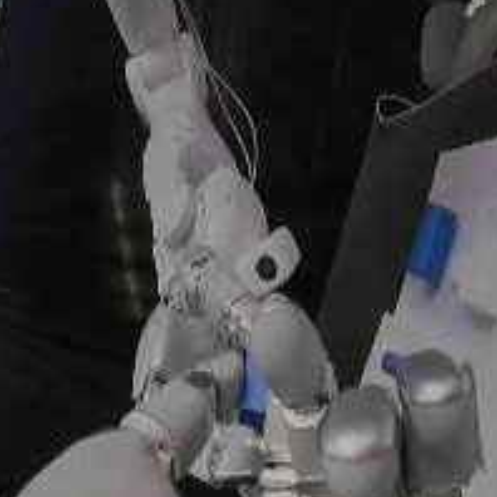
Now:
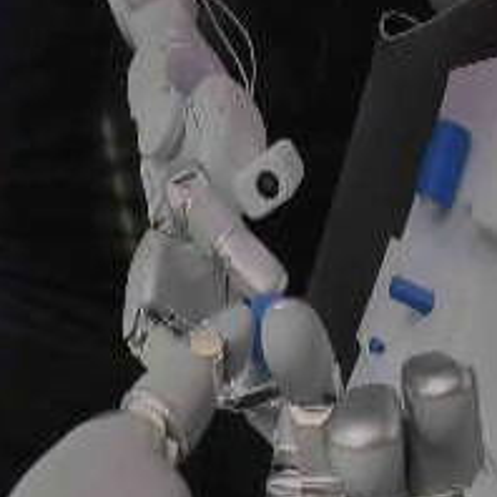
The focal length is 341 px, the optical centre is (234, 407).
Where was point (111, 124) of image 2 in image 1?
[120, 189]
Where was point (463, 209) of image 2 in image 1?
[450, 287]
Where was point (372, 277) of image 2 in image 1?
[366, 349]
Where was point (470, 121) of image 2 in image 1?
[456, 204]
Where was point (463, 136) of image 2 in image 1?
[450, 218]
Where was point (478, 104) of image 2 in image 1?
[463, 187]
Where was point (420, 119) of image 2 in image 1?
[412, 198]
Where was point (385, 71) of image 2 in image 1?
[381, 151]
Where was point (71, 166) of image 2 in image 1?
[80, 227]
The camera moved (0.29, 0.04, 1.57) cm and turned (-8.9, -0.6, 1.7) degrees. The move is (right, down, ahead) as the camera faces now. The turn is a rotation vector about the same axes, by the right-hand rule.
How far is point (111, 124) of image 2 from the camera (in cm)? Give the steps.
Match in image 1: (120, 189)
Lens distortion: too large to triangulate
Depth by eye: about 95.8 cm
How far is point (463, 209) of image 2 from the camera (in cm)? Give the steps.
Match in image 1: (450, 287)
Lens distortion: too large to triangulate
Depth by eye: about 23.0 cm
